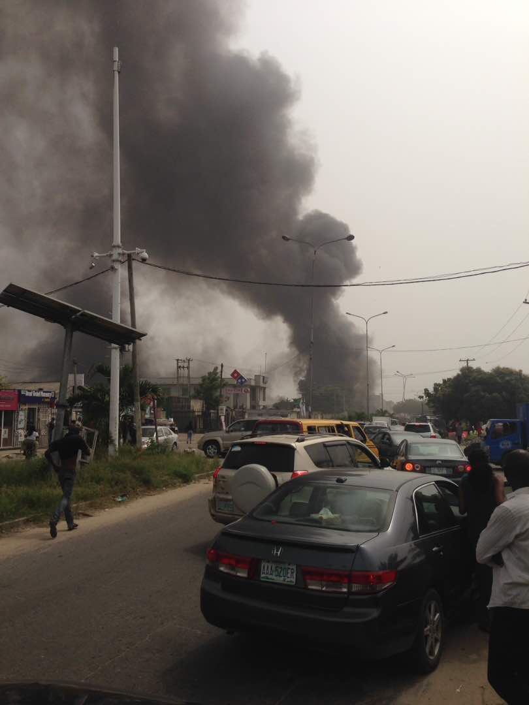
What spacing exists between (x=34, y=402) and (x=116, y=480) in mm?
23438

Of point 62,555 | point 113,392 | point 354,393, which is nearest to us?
point 62,555

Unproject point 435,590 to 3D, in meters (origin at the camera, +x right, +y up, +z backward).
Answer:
(1.17, -1.63, -4.03)

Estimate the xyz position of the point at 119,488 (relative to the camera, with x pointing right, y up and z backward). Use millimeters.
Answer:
(-2977, -2803, -12094)

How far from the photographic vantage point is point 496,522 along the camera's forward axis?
2.79 meters

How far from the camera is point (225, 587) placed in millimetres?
3867

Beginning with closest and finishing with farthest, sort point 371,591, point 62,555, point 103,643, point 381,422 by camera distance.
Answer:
point 371,591, point 103,643, point 62,555, point 381,422

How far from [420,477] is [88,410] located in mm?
14988

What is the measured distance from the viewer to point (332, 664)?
12.8 feet

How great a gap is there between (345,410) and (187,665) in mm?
75442

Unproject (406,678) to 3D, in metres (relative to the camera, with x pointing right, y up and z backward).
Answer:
(0.90, -2.07, -3.73)

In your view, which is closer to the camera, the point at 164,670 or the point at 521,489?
the point at 521,489

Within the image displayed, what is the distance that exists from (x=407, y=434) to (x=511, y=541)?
13988 millimetres

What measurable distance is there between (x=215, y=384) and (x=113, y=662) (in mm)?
63977

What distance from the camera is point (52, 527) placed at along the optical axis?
8047 mm

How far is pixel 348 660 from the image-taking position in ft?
13.1

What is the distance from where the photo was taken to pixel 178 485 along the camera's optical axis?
14.4 meters

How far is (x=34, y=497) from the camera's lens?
973cm

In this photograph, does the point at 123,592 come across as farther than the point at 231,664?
Yes

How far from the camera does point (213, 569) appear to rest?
3.99 metres

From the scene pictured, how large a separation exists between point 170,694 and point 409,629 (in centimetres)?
148

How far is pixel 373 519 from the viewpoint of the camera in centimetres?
398

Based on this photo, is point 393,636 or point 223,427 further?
point 223,427
